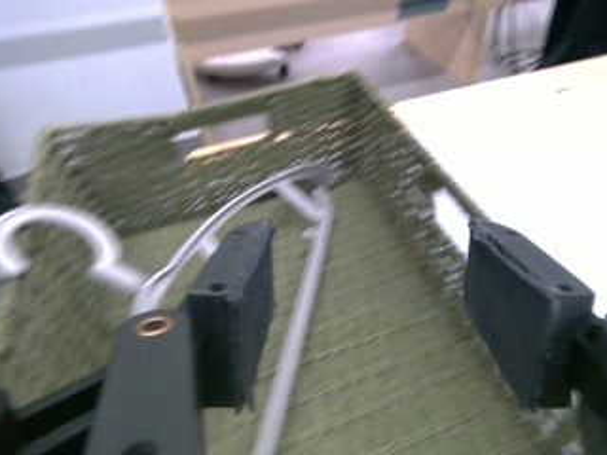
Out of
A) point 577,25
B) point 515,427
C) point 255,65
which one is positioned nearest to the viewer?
point 515,427

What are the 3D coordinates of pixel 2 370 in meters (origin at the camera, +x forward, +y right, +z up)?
(0.187, -0.132, -0.063)

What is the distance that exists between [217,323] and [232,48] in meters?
1.470

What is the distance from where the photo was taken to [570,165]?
42.8cm

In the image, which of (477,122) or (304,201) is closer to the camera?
(304,201)

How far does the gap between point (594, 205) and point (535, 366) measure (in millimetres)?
397

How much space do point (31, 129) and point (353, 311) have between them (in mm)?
1359

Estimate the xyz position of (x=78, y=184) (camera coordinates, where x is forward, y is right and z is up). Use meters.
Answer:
(0.349, -0.185, 0.035)

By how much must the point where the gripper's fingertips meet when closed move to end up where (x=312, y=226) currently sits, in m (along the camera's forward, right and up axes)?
(0.268, -0.008, 0.008)

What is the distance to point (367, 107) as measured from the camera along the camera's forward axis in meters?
0.351

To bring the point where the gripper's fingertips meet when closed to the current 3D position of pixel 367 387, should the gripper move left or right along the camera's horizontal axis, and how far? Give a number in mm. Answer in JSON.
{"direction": "right", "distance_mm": 27}

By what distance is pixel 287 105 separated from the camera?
1.190ft

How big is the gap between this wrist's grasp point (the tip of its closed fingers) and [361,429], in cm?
19.0

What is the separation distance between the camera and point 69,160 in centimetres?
33.6

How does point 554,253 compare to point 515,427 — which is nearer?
point 515,427

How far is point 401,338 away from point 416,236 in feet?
0.264

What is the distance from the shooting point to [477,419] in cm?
25.5

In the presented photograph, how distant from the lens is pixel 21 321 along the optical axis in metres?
0.212

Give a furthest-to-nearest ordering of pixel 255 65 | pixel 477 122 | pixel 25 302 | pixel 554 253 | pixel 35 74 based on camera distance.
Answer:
pixel 255 65 → pixel 35 74 → pixel 477 122 → pixel 554 253 → pixel 25 302

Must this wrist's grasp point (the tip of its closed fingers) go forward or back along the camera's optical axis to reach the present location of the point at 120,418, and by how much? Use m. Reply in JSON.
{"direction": "back", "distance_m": 0.061}

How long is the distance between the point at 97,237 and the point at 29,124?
1279 mm

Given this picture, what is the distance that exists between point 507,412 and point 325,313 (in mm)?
140

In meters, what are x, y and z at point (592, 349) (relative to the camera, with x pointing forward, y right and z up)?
(0.063, 0.047, -0.020)

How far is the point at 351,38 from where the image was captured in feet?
7.147

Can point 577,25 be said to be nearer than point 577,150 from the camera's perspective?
No

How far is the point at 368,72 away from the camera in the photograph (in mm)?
1890

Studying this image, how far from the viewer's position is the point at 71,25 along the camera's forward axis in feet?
3.790
